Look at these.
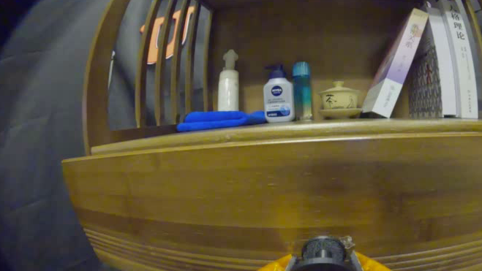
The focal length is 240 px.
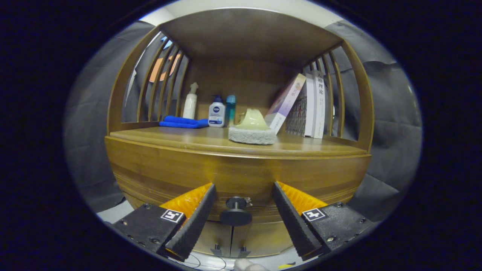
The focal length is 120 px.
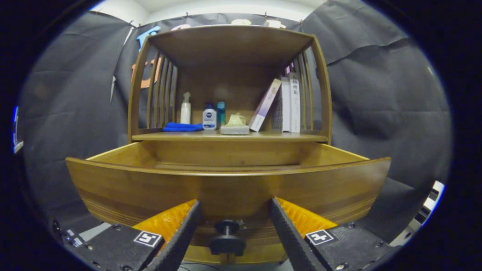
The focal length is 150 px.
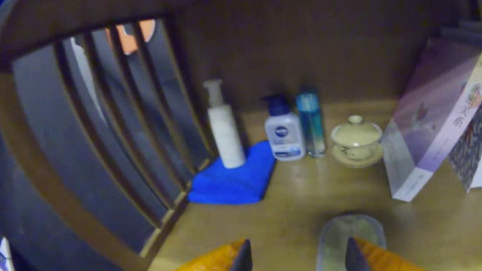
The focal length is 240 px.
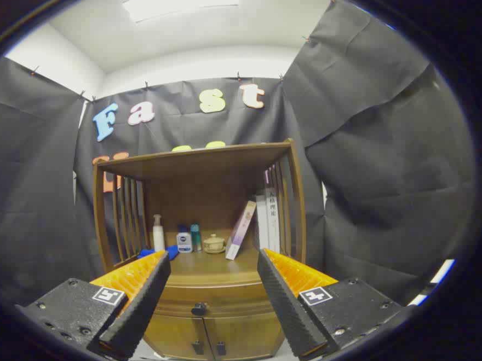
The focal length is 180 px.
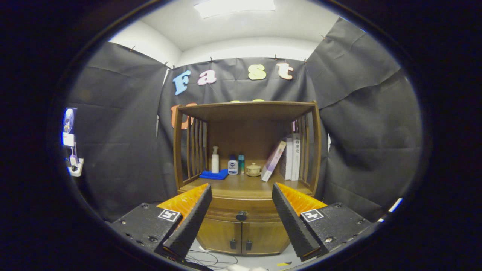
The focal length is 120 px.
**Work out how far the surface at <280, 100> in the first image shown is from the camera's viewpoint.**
47.0 centimeters

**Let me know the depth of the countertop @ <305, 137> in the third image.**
35.4 centimeters

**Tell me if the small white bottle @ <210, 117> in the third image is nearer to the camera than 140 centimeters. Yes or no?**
Yes

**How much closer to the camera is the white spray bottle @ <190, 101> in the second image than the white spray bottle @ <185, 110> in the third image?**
20.3 centimeters

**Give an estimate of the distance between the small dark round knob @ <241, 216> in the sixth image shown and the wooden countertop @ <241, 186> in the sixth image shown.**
17.7 centimeters

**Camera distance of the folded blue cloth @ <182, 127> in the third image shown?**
52.7 centimeters

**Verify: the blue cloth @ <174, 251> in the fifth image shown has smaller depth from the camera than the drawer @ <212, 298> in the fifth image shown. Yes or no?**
No

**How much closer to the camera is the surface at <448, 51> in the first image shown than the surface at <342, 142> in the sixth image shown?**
43.7 centimeters

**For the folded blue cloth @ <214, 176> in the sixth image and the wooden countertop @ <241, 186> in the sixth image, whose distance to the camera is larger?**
The folded blue cloth

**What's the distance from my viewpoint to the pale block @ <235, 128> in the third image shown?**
36.4 centimeters

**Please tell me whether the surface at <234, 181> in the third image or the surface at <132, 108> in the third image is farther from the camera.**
The surface at <132, 108> in the third image

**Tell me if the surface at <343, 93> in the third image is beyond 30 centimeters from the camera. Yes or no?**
Yes

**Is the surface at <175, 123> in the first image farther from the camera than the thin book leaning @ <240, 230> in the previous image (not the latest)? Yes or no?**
No

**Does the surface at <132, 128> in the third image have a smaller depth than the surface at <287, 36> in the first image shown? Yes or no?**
Yes

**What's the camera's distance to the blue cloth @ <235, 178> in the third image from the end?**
38.0 centimeters

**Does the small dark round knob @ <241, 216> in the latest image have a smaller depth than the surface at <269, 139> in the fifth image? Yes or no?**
Yes

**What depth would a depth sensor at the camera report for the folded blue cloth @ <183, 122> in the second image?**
33.2 centimeters

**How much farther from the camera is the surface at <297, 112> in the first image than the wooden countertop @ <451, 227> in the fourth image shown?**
30.2 centimeters

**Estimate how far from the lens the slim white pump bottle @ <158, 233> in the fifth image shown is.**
62.7 centimeters

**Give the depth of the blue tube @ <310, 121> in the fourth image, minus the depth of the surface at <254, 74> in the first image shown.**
-16.0 centimeters

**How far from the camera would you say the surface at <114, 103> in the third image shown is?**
85.5 centimeters

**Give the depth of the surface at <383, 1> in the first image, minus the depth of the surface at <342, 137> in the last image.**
-27.5 centimeters

